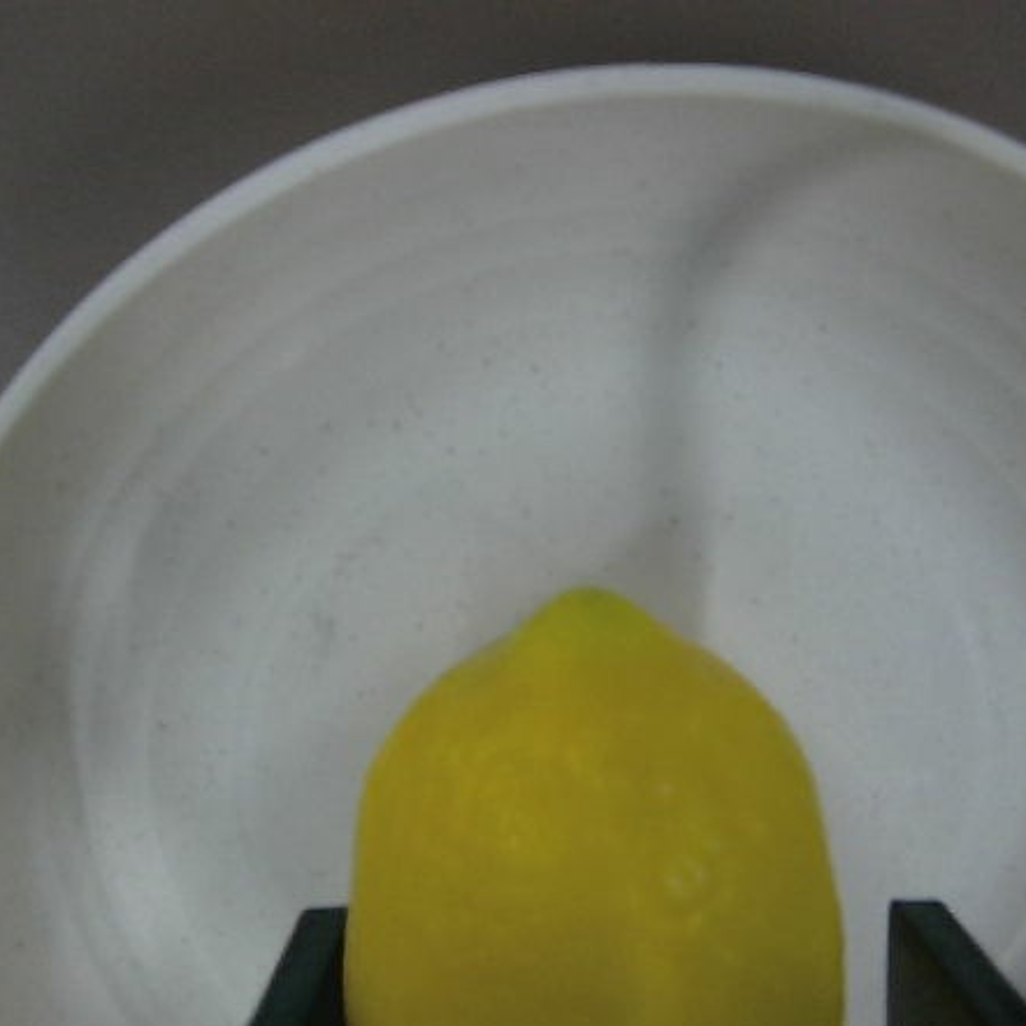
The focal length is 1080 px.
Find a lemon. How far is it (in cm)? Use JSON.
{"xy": [593, 911], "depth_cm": 11.0}
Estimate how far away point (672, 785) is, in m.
0.113
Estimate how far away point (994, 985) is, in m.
0.124
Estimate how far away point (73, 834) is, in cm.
15.8
